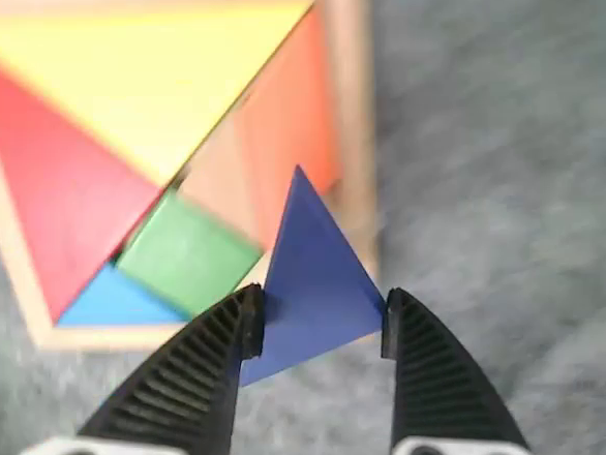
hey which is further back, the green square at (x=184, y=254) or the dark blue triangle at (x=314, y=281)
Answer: green square
